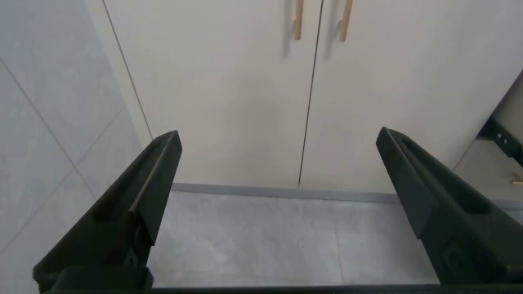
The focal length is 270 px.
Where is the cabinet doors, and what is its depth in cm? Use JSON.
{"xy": [318, 90], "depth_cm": 59.8}
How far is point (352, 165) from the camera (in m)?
0.761
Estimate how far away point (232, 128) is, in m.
0.689
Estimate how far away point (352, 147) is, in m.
0.713
